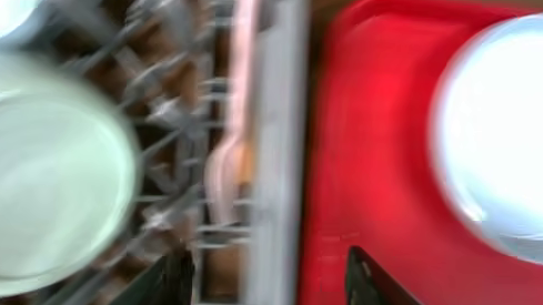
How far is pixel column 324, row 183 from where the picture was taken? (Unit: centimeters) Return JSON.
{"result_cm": 26.5}
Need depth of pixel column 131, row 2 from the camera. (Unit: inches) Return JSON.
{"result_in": 9.7}
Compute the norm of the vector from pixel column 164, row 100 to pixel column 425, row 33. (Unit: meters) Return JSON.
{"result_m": 0.201}
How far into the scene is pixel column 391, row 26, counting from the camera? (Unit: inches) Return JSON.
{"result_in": 10.6}
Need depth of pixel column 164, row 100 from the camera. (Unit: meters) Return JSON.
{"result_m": 0.242}
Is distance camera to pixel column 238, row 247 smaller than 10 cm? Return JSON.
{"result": false}
